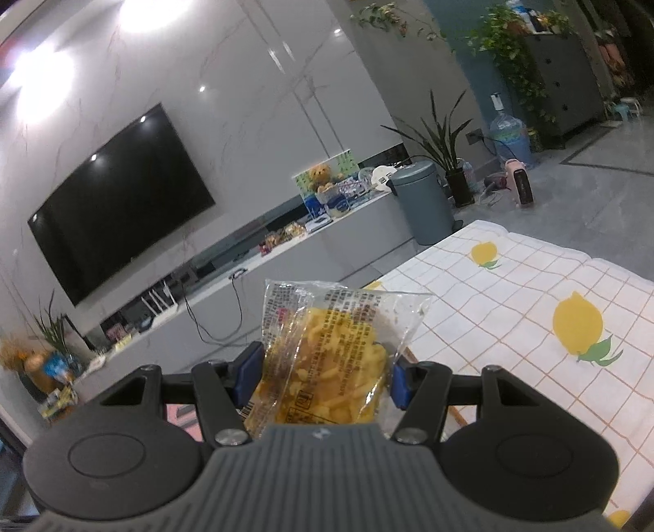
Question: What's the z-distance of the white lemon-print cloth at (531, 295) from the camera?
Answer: 0.344 metres

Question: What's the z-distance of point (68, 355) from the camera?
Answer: 1.501 metres

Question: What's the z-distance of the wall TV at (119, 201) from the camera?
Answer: 1.390 metres

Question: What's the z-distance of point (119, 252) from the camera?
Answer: 1.475 metres

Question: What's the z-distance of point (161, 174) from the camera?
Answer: 1.412 metres

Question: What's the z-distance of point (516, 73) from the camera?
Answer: 1.584 metres

